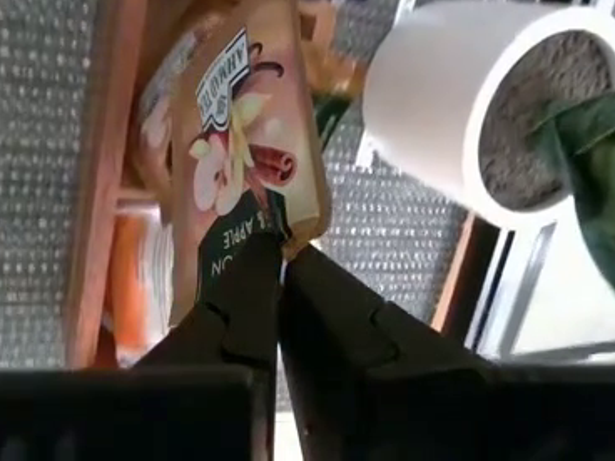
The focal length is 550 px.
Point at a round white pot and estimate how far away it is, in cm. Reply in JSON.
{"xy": [448, 52], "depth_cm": 22.5}
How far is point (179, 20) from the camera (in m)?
0.192
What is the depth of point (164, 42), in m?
0.195
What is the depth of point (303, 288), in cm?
8.1
